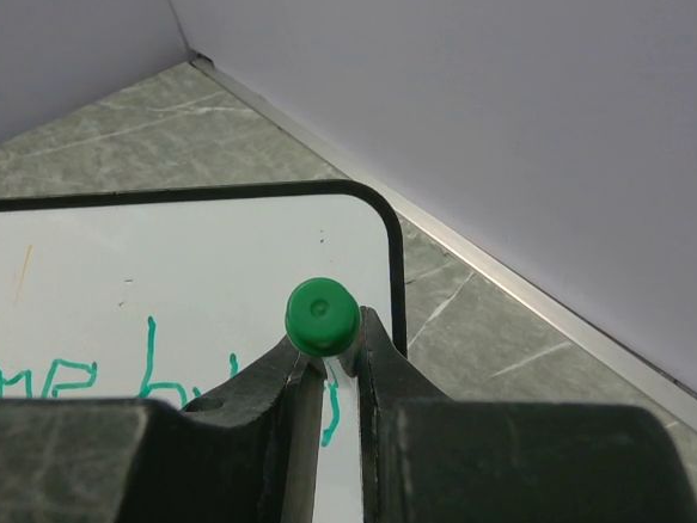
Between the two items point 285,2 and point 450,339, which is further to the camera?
point 285,2

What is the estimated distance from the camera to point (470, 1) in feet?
0.973

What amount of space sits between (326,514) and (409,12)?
32.8cm

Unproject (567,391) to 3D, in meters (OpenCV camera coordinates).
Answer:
(0.154, 0.091, 0.325)

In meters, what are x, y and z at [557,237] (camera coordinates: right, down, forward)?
(0.160, -0.019, 0.355)

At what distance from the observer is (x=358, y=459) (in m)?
0.192

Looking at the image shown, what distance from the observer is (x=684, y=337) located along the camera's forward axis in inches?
12.33

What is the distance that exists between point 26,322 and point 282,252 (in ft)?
0.383

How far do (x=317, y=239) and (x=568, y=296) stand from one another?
269mm

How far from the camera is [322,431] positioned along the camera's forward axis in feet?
0.635

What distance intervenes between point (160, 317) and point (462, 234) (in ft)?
1.005

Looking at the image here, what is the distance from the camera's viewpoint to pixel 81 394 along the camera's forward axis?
202 mm

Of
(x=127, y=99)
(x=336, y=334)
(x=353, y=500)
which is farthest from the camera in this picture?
(x=127, y=99)

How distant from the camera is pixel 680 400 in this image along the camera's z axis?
0.317 meters

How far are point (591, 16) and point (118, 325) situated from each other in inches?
11.01

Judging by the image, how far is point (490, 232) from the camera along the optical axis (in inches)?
16.24

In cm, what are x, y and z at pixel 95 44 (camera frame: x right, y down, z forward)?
(-34.1, -29.2, 63.5)

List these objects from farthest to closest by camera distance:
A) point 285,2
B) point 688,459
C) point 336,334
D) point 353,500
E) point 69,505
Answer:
1. point 285,2
2. point 688,459
3. point 353,500
4. point 336,334
5. point 69,505

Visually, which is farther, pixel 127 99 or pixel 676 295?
pixel 127 99

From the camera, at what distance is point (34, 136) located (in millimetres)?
591

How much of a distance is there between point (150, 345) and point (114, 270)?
0.035 meters

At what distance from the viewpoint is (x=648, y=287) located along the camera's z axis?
1.032 feet

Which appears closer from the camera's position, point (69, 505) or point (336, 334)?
point (69, 505)
